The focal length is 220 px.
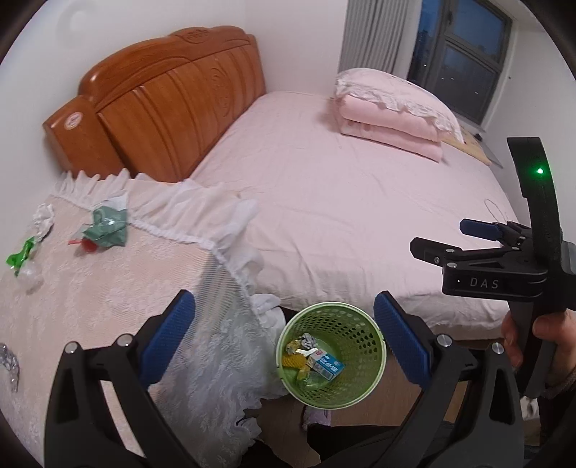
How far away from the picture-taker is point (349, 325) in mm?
568

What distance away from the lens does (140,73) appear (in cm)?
45.6

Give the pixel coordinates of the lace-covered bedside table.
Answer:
(108, 306)

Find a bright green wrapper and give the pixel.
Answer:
(22, 256)

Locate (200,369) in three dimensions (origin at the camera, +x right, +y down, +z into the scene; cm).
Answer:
(-11.4, 18.4, 24.9)

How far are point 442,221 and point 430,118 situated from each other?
566 millimetres

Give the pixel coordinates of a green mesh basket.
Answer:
[324,306]

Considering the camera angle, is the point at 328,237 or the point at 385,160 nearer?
the point at 328,237

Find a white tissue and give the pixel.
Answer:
(43, 223)

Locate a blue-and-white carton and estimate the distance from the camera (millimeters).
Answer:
[326,365], 593 millimeters

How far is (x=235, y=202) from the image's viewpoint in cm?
30.4

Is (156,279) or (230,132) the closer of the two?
(156,279)

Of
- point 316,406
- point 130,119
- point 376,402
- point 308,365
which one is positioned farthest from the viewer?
point 376,402

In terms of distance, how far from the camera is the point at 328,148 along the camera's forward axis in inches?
38.64

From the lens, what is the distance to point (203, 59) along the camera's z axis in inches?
28.37

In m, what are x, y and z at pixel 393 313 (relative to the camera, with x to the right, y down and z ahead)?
(0.051, 0.036, 0.090)

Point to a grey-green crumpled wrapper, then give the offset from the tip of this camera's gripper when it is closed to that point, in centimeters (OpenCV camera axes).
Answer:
(108, 227), offset (-25.3, -4.6, 11.7)

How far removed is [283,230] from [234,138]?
2.018ft

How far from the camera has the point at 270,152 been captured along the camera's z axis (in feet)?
3.07

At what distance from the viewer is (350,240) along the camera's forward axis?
66.8 centimetres

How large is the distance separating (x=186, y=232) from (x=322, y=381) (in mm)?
634

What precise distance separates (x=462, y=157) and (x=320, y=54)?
4.186 ft

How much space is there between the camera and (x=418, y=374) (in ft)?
0.20
